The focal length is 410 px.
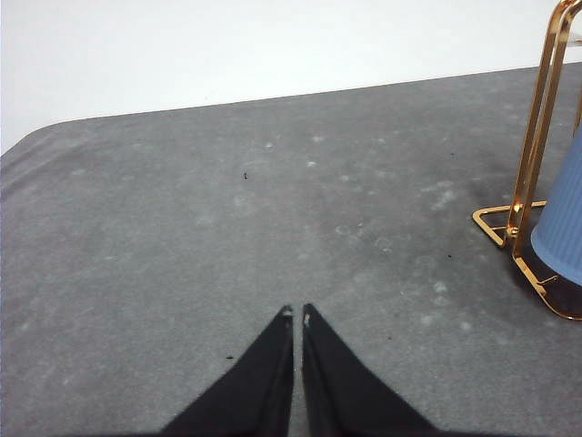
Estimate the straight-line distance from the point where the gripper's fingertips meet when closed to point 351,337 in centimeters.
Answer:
15.1

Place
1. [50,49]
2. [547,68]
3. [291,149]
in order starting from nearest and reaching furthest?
[547,68]
[291,149]
[50,49]

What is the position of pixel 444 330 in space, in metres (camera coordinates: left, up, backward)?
(-0.092, -0.071, -0.261)

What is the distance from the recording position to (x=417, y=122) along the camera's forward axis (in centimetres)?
55.1

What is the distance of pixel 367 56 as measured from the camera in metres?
0.679

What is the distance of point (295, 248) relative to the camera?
0.346 metres

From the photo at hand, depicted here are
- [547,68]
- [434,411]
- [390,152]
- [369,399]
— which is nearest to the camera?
[369,399]

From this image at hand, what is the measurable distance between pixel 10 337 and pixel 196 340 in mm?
136

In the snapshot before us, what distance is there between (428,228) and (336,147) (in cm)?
19.5

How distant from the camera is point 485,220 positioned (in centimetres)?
35.5

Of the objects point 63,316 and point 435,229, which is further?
point 435,229

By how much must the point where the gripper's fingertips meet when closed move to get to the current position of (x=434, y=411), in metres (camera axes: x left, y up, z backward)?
(-0.071, -0.072, -0.095)

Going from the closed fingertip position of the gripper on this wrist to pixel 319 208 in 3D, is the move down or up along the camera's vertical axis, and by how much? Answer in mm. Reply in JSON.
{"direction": "up", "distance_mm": 40}

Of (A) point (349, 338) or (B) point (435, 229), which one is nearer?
(A) point (349, 338)

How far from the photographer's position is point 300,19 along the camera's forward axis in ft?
2.096

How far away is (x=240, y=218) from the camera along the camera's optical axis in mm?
392

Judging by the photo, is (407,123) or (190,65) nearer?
(407,123)

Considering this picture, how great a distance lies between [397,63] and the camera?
690mm

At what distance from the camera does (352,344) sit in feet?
0.848

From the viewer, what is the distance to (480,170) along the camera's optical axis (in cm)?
42.8

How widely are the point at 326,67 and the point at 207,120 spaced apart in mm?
215

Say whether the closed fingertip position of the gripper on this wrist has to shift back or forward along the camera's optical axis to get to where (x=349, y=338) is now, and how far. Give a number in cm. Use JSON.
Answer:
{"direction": "forward", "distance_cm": 14.0}

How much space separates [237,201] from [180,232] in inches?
2.66

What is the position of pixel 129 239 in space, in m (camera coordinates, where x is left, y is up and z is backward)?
(0.153, -0.019, -0.378)

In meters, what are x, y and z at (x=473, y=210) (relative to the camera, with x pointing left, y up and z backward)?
(-0.156, 0.007, -0.368)

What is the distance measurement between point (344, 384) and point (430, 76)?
0.719 m

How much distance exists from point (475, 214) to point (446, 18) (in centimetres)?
43.9
